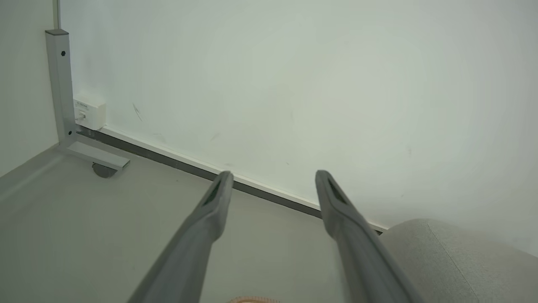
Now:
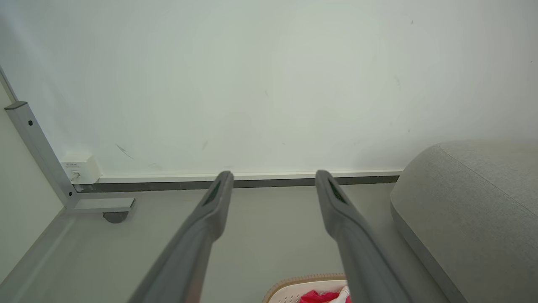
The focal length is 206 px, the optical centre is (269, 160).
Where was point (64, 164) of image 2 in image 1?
[75, 101]
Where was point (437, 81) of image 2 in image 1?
[444, 162]
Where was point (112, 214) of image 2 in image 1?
[101, 168]
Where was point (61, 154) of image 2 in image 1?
[76, 91]
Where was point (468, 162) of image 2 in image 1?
[447, 247]
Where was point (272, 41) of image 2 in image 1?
[316, 70]
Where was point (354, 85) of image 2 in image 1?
[372, 137]
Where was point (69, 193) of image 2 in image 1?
[69, 132]
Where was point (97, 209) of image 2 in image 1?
[89, 157]
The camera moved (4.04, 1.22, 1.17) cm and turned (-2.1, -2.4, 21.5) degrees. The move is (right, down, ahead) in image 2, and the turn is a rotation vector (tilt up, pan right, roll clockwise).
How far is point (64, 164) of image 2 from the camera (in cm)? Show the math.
Match in image 1: (75, 101)
Lens distortion: too large to triangulate
Estimated depth ≈ 62.9 cm
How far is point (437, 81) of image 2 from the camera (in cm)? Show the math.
Match in image 1: (444, 162)
Lens distortion: too large to triangulate
Estimated depth ≈ 68.3 cm
